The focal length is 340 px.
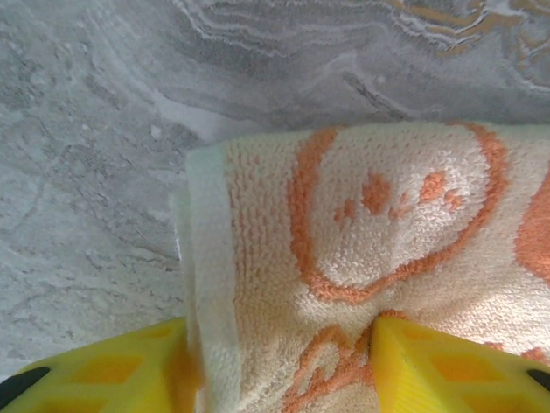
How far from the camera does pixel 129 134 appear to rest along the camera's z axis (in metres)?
0.08

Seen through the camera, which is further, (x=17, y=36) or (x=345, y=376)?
(x=345, y=376)

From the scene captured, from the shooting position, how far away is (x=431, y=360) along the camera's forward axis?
68 millimetres

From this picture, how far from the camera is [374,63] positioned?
78 mm

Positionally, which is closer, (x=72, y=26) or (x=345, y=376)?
(x=72, y=26)

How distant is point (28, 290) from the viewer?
0.278ft

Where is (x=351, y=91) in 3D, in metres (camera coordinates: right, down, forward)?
(0.018, -0.027, 0.080)

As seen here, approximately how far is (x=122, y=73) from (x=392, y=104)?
6.1 centimetres

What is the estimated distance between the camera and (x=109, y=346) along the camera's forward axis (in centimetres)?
7.4

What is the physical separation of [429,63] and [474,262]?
0.05m

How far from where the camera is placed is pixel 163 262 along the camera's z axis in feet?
0.29

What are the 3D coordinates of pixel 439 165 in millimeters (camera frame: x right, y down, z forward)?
(37, -9, 76)

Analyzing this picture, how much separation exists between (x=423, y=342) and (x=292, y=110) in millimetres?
59

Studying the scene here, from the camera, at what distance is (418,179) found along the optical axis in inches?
2.99

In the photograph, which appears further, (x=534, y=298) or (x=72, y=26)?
(x=534, y=298)

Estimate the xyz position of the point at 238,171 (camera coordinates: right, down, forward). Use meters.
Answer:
(-0.007, -0.007, 0.069)

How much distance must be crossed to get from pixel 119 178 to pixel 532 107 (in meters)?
0.10

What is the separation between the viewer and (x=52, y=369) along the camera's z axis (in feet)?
0.21

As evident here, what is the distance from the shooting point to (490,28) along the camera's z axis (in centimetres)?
7.9

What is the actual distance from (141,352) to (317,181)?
0.05m
